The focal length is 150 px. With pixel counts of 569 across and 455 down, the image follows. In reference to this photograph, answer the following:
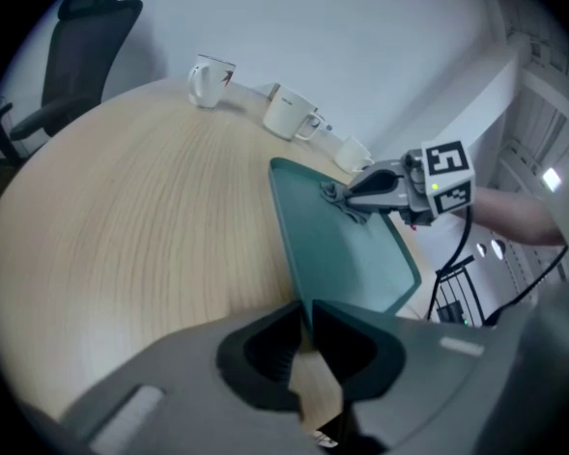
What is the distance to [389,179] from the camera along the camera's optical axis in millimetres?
200

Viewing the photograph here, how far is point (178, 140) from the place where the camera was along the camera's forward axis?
0.475 ft

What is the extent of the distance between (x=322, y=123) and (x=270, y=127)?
11.2 centimetres

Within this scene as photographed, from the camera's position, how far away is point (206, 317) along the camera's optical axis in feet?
0.249

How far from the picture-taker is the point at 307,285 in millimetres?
135

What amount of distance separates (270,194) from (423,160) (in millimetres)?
208

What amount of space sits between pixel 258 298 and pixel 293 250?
0.059 metres

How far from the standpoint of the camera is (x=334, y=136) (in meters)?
0.803

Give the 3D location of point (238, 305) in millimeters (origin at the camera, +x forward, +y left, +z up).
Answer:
(90, 32, -53)

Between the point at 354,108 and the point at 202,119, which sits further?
the point at 354,108

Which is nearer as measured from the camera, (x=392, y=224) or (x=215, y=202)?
(x=215, y=202)

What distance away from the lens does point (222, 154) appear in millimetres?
171

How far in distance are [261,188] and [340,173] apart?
297mm

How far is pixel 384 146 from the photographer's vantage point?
945 millimetres

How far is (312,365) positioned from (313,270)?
0.087m

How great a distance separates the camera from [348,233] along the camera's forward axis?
205mm

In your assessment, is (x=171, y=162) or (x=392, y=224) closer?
(x=171, y=162)

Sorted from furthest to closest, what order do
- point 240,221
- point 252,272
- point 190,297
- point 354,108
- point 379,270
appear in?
point 354,108
point 379,270
point 240,221
point 252,272
point 190,297

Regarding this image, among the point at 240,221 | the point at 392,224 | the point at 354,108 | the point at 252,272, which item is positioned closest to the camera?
the point at 252,272

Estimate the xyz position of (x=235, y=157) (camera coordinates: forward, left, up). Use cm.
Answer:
(18.0, 6.6, 9.2)

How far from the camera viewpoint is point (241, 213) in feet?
0.442

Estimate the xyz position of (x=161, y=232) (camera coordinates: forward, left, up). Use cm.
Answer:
(8.9, 8.8, -0.3)

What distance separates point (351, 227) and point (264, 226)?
14.9 cm
